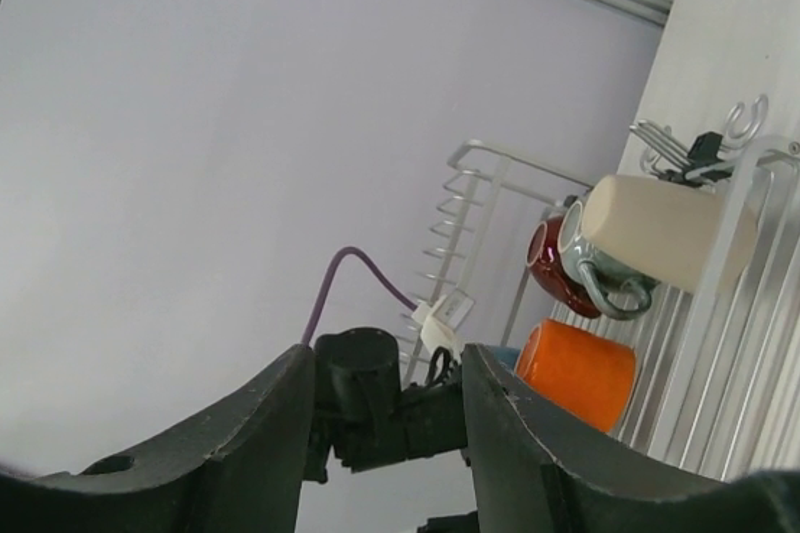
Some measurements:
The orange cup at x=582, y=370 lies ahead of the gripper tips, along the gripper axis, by 16.6 cm.
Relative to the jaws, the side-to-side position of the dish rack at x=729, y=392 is 26.4 cm to the right.
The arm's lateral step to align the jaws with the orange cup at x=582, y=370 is 15.9 cm to the right.
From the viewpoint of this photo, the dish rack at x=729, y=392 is 44.3 cm away.
